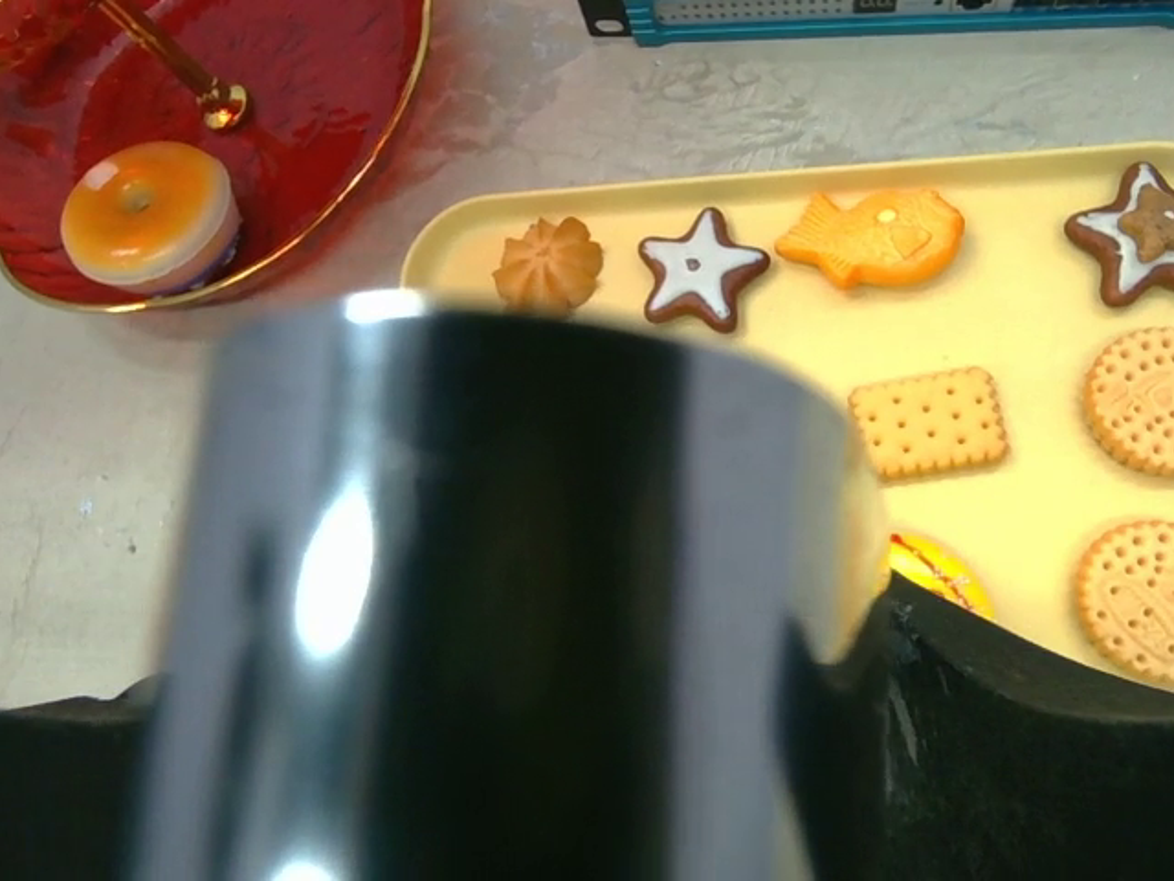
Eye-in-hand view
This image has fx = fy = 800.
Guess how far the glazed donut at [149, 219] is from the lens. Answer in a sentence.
The camera is separated from the glazed donut at [149, 219] by 0.320 m.
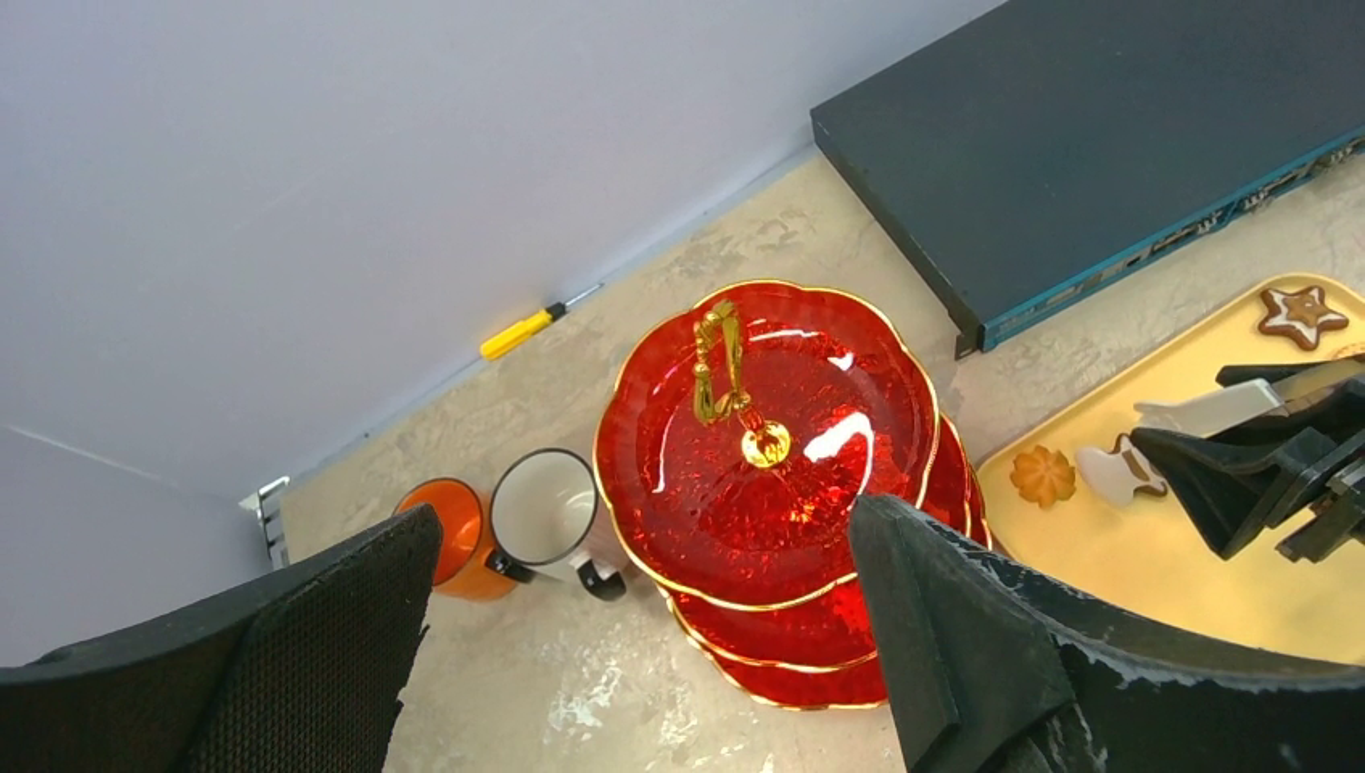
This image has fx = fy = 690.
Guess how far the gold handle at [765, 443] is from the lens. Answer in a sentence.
The camera is separated from the gold handle at [765, 443] by 0.327 m.
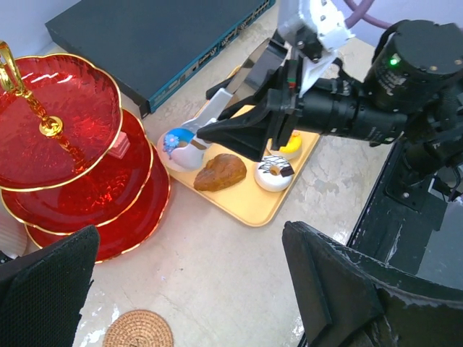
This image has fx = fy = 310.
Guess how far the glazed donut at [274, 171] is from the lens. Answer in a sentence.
The camera is separated from the glazed donut at [274, 171] by 0.540 m.
